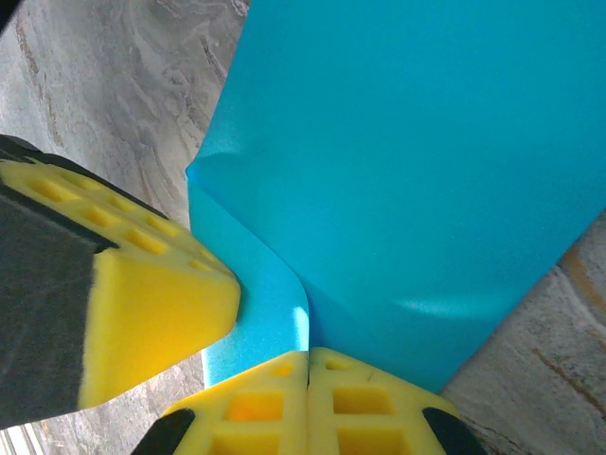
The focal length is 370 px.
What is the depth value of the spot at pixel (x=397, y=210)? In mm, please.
Approx. 81 millimetres.
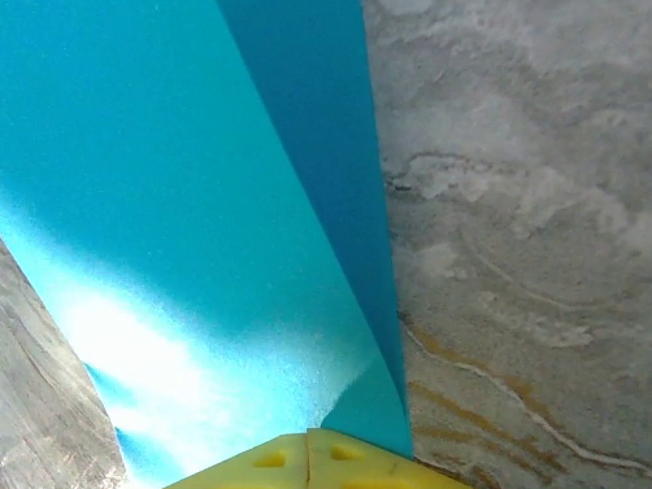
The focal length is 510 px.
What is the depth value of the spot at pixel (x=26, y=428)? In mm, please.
Approx. 207 millimetres.
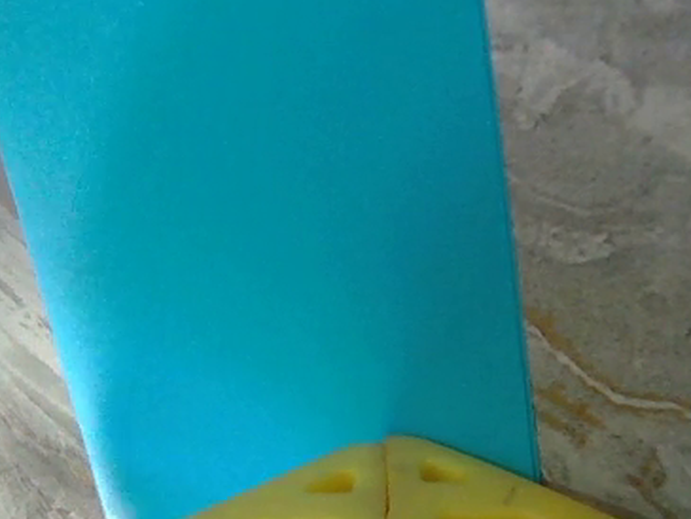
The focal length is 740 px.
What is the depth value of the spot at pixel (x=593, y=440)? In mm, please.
Approx. 75 millimetres.
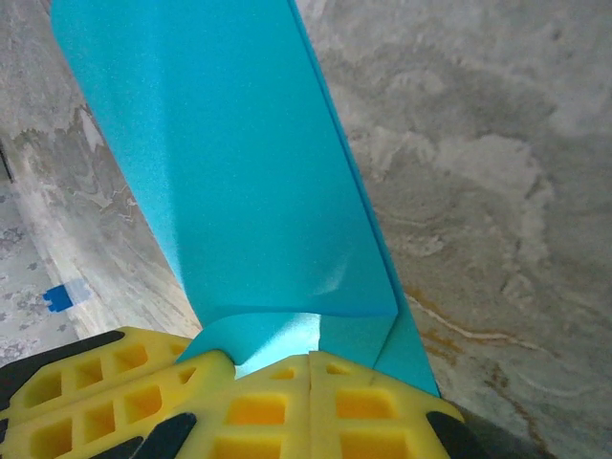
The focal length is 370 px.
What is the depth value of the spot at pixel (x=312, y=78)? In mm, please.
Approx. 62 millimetres.
